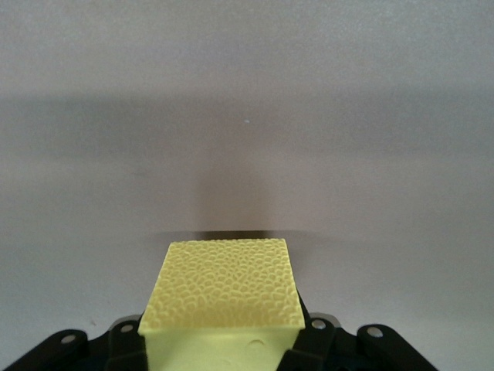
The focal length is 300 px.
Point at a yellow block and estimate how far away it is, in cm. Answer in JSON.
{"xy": [224, 312], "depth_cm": 10.7}
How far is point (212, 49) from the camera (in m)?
0.14
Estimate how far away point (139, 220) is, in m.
0.17
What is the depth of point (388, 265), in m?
0.18
